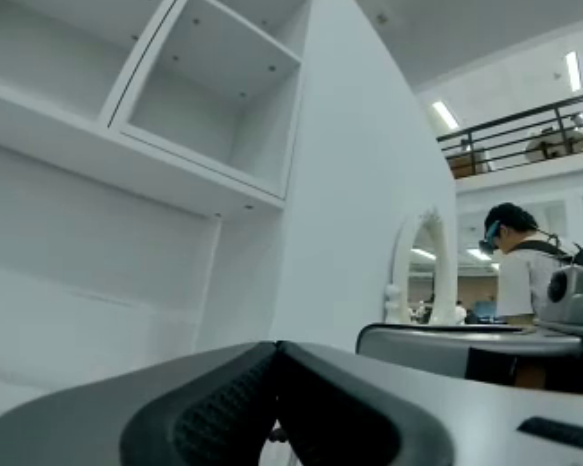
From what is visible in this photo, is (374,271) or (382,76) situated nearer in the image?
(374,271)

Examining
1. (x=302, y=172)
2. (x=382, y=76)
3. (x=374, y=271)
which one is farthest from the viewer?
(x=382, y=76)

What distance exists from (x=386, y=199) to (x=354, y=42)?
95.8 cm

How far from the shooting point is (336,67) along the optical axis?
1174mm

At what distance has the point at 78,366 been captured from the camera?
47.1cm

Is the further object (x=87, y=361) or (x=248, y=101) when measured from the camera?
(x=248, y=101)

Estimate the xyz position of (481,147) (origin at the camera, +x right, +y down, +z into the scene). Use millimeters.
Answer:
(3561, -1528, 4347)

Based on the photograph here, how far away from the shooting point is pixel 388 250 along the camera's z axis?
128.4 cm

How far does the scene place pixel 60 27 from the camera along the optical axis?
453 mm

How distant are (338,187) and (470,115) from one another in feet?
20.201

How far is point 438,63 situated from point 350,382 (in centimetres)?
605.7

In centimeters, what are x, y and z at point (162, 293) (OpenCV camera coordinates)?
(-31.9, 15.4, 62.6)

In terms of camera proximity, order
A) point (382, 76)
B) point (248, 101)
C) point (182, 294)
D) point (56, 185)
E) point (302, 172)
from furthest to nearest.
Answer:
point (382, 76), point (302, 172), point (248, 101), point (182, 294), point (56, 185)

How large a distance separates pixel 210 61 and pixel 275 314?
25.75 inches

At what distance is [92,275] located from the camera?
52.5 cm

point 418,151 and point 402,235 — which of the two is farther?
point 418,151

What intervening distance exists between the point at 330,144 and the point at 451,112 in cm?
586.2

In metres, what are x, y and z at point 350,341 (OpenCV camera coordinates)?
(0.237, 0.435, 1.041)

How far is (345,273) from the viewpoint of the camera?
1.044 metres

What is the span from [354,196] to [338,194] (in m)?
0.107

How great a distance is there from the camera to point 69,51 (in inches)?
18.83

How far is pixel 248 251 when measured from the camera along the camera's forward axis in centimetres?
59.9

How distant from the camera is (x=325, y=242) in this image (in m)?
0.976
